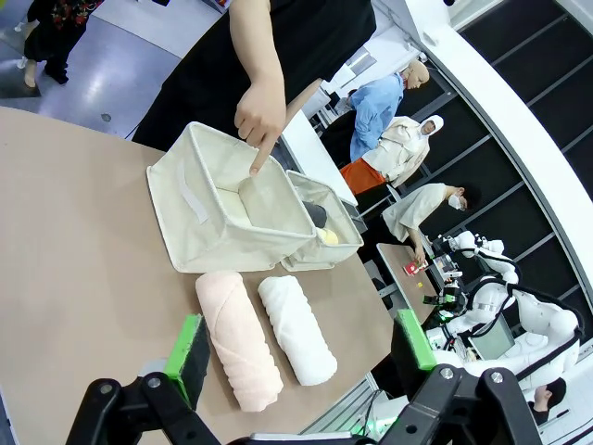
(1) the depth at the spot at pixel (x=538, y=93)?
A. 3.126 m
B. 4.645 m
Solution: A
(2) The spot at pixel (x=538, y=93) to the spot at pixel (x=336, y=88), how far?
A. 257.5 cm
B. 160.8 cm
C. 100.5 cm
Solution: A
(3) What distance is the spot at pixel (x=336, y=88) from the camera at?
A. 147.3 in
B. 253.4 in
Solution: A
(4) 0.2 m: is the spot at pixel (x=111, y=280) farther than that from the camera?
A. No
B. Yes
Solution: B
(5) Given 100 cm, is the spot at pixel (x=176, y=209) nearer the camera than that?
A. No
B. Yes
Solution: B
